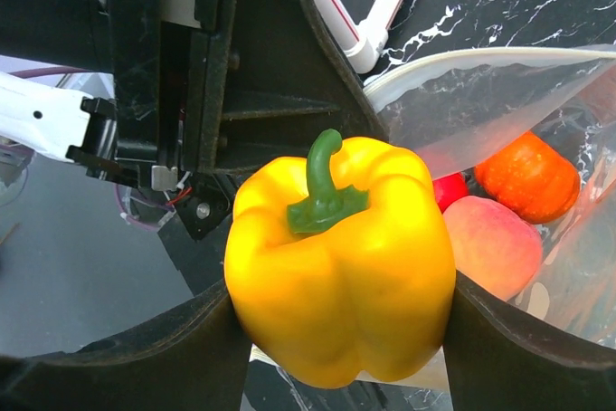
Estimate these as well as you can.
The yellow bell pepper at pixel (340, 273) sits 4.9 cm from the gripper's fingertips.
